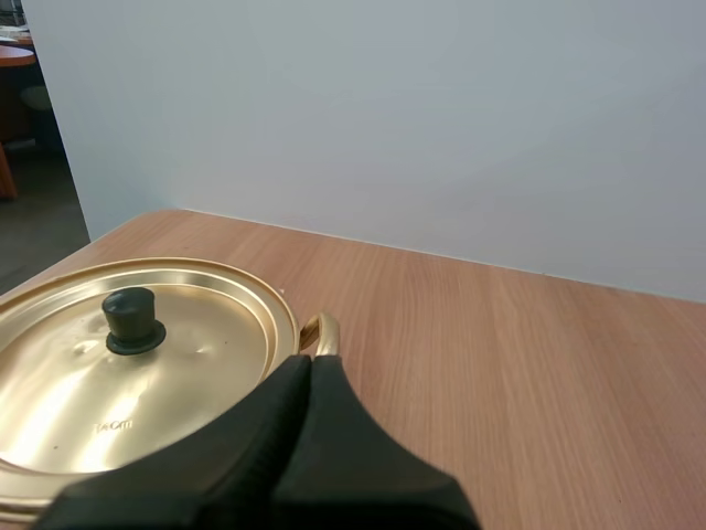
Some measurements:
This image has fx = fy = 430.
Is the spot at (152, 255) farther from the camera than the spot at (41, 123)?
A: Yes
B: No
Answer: B
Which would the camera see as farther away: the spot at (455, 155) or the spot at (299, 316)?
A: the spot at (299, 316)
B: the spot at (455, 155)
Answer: B
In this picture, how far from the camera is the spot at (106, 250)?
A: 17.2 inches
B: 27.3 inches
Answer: A
